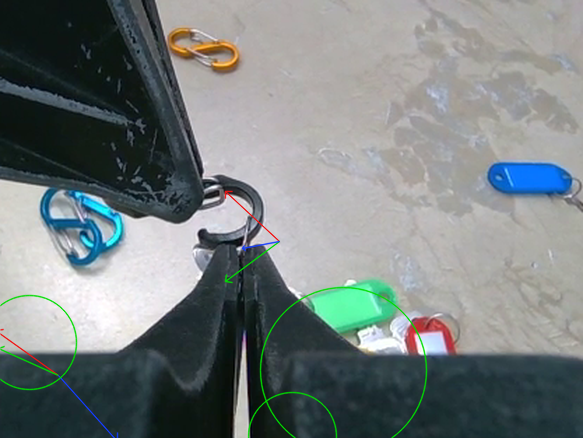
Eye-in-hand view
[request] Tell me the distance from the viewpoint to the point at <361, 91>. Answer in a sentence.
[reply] Its depth is about 35.9 cm.
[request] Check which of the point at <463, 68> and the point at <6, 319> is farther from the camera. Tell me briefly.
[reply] Farther: the point at <463, 68>
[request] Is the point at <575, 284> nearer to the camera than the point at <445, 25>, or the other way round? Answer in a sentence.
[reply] That would be the point at <575, 284>.
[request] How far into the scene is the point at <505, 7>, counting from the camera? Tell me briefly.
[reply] Roughly 41.8 cm from the viewpoint.
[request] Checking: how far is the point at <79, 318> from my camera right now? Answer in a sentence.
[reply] Its depth is about 26.2 cm.
